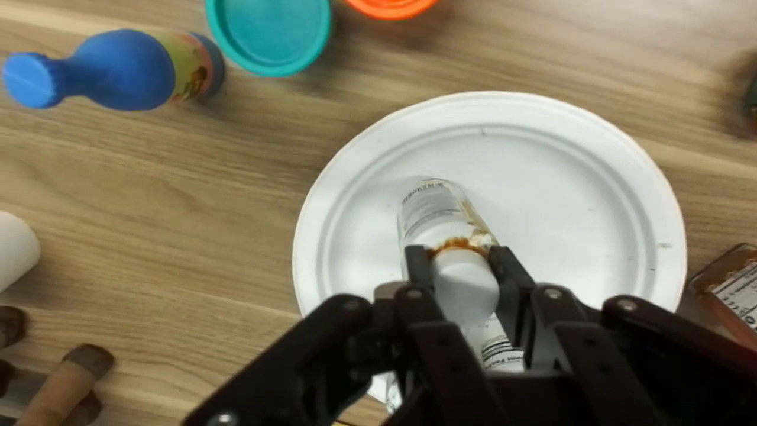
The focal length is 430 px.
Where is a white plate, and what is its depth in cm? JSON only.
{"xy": [566, 187], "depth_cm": 23.8}
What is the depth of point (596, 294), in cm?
26.3
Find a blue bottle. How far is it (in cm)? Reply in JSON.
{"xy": [135, 70], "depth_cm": 17.0}
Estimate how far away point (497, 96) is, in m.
0.211
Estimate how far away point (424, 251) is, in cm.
15.8
